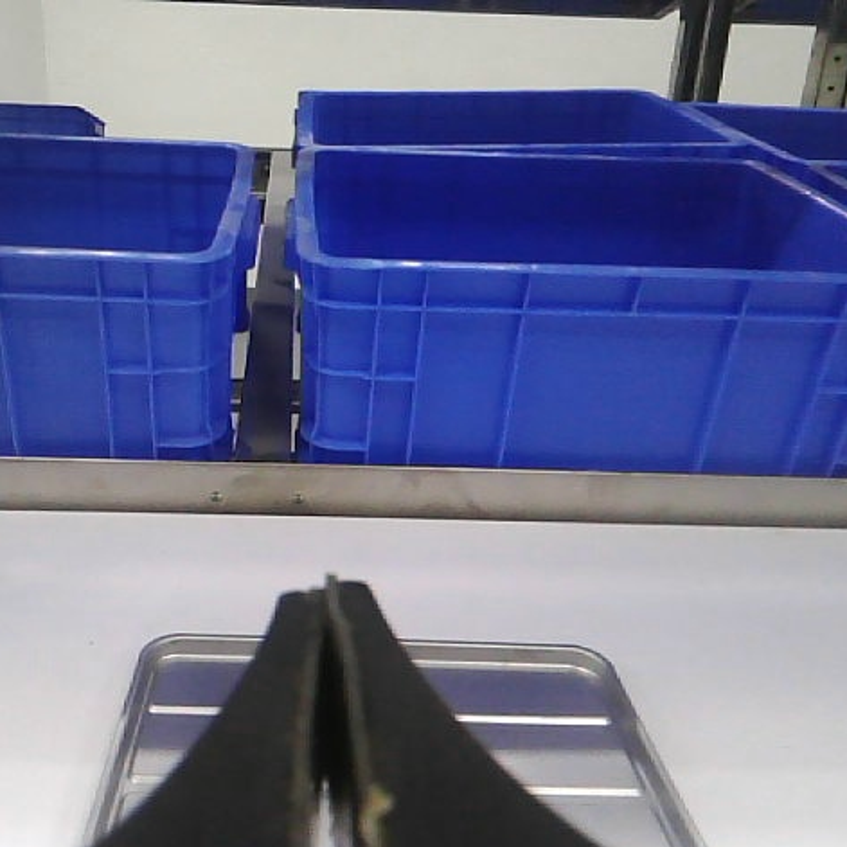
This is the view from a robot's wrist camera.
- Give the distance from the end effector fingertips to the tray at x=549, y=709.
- Approx. 34.3 centimetres
